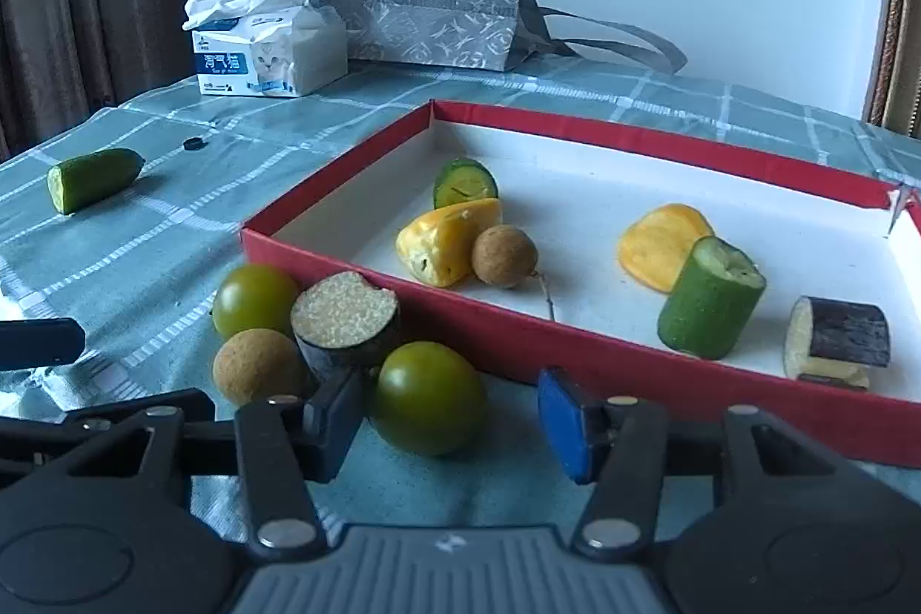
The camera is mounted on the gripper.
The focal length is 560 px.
From the camera's viewpoint, would 'go left of the tissue pack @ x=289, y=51' be a good hint for finding the green round fruit @ x=429, y=403?
=> No.
After rotating the image 180 degrees, is the green round fruit @ x=429, y=403 on the left or right of the tissue pack?
=> Left.
Assuming identical actual sizes, which would cover fewer pixels: the green round fruit @ x=429, y=403 or the tissue pack?
=> The tissue pack.
Ranking the objects by how close they appear to the image's bottom edge, closest first, does the tissue pack rank above the green round fruit @ x=429, y=403?
=> No.
A caption banner slides in from one edge of the photo. From which edge, top or bottom, must it come to cover the tissue pack before the green round fruit @ x=429, y=403?
=> Top.
